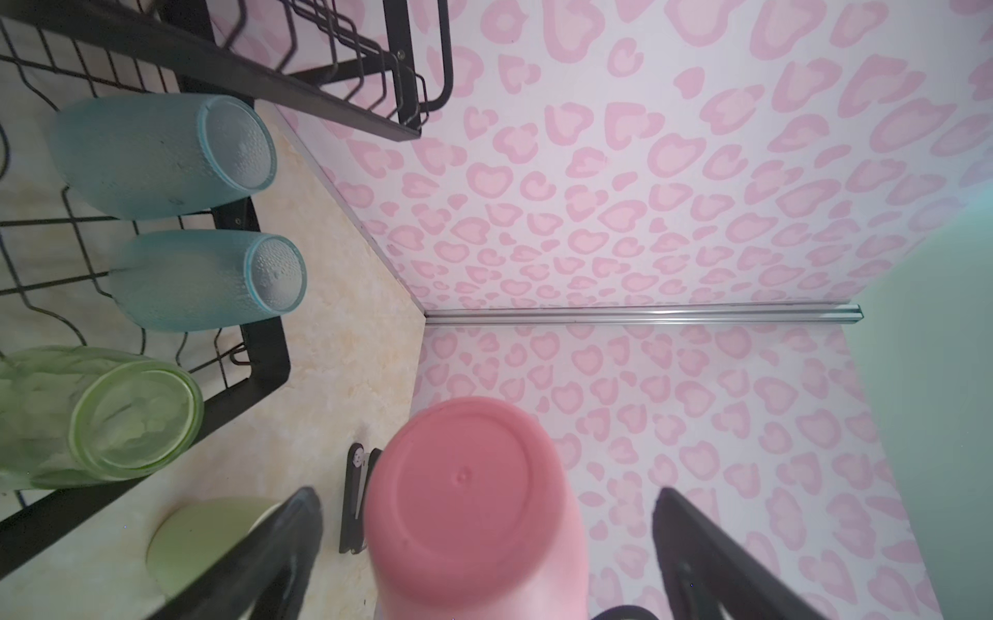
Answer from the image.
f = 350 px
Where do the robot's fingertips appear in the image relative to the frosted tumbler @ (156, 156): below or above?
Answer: Below.
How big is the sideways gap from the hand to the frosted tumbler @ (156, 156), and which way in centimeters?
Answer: 20.3 cm to the left.
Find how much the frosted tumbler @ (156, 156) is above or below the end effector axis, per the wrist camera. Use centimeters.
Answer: 7.1 cm up.
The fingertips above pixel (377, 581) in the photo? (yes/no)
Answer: Yes.
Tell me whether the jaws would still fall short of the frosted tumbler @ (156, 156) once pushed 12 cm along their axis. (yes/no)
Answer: Yes.
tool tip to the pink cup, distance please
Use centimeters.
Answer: 1.3 cm.
